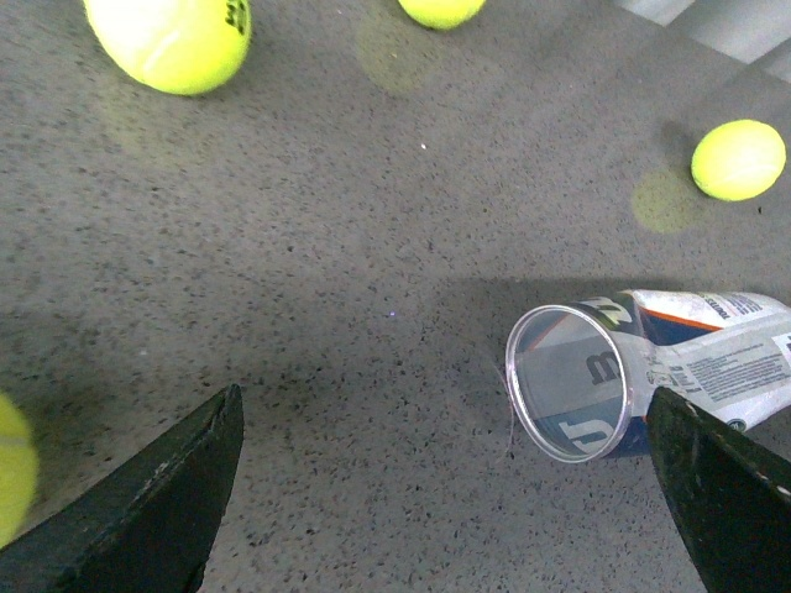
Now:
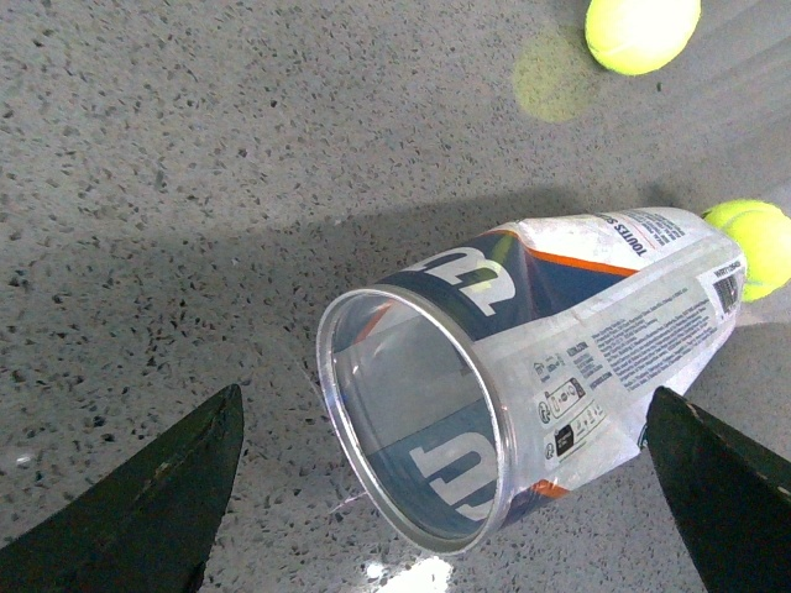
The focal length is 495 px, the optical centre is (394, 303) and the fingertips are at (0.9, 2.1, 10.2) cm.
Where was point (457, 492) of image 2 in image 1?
[591, 448]
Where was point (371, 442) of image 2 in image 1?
[534, 413]
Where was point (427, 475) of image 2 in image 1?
[570, 437]
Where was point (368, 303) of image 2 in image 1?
[544, 319]
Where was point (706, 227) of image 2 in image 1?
[781, 306]
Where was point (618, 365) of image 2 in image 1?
[706, 384]
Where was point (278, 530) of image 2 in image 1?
[479, 450]
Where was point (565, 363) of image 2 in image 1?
[666, 375]
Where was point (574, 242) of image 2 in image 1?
[673, 306]
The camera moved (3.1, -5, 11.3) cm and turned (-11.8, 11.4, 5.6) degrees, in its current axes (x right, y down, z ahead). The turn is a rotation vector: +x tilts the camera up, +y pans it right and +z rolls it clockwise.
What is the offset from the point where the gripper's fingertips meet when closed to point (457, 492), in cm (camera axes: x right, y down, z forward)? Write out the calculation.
Same point in image 1: (591, 448)
Lens distortion: small
With the camera's turn undone = (591, 448) rotated by (11.8, -11.4, -5.6) degrees = (486, 324)
Parallax in y = 324 - 492 = -168 px
Pixels from centre = 324 - 303 = 21 px
Depth = (focal length · move down - pixels from centre · move ahead) / parallax = (495 · (-5) - 21 · 11.3) / (-168) = (-2475 - 237.3) / (-168) = -2712.3 / (-168) = 16.1 cm
Right of the camera = (x - centre x) · depth / focal length = (457 - 394) · 16.1 / 495 = 2.0 cm
Down from the camera = (y - centre y) · depth / focal length = (492 - 303) · 16.1 / 495 = 6.1 cm
Offset = (right, down, depth) - fingertips = (2.0, 6.1, 16.1) - (0.9, 2.1, 10.2) = (1.1, 4.0, 5.9) cm
Would closing now pinch that exact spot? no
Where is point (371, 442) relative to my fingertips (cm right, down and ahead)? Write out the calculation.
Same point in image 1: (534, 413)
Lens distortion: small
With the camera's turn undone = (534, 413) rotated by (11.8, -11.4, -5.6) degrees = (435, 298)
Parallax in y = 298 - 442 = -144 px
Pixels from centre = 298 - 303 = -5 px
Depth = (focal length · move down - pixels from centre · move ahead) / parallax = (495 · (-5) - (-5) · 11.3) / (-144) = (-2475 - (-56.5)) / (-144) = -2418.5 / (-144) = 16.8 cm
Right of the camera = (x - centre x) · depth / focal length = (371 - 394) · 16.8 / 495 = -0.8 cm
Down from the camera = (y - centre y) · depth / focal length = (442 - 303) · 16.8 / 495 = 4.7 cm
Offset = (right, down, depth) - fingertips = (-0.8, 4.7, 16.8) - (0.9, 2.1, 10.2) = (-1.7, 2.6, 6.6) cm
Would closing now pinch that exact spot? no
